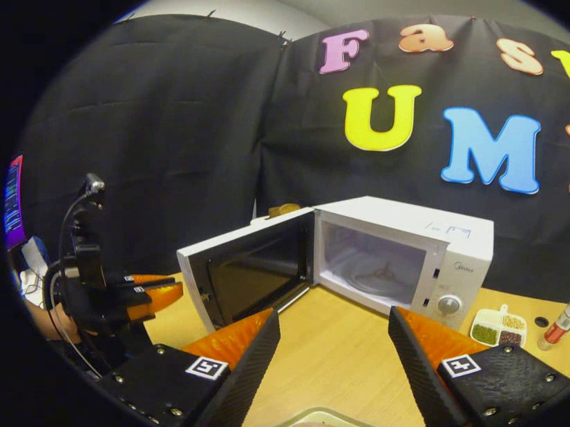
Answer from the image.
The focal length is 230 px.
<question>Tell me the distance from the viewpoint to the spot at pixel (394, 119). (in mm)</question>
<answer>Somewhere near 699 mm.</answer>
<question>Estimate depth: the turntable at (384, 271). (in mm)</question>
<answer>It's roughly 541 mm from the lens.</answer>
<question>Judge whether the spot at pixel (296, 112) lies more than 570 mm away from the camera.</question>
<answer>yes</answer>
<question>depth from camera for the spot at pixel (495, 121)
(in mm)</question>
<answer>It's roughly 406 mm from the lens.</answer>
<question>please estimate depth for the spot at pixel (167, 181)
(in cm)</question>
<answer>The camera is 121.5 cm from the spot at pixel (167, 181).</answer>
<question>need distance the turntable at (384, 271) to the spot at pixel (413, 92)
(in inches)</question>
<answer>It's about 29.3 in.</answer>
